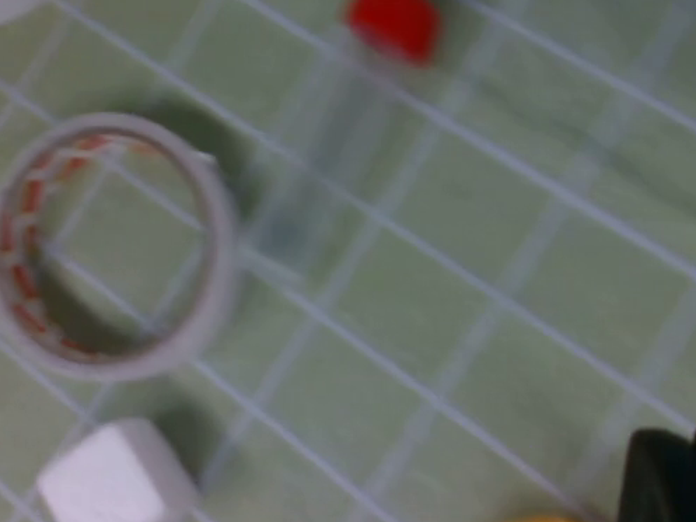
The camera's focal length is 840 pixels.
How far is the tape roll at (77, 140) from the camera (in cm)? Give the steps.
Physical size: about 9.3 cm
Opposite edges: (110, 114), (110, 379)
Size in pixels = 379 - 114 = 265 px
Depth = focal length * physical size / size in pixels = 840 * 9.3 / 265 = 29.5 cm
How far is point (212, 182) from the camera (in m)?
0.283
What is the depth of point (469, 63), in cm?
29.0
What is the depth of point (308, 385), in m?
0.284
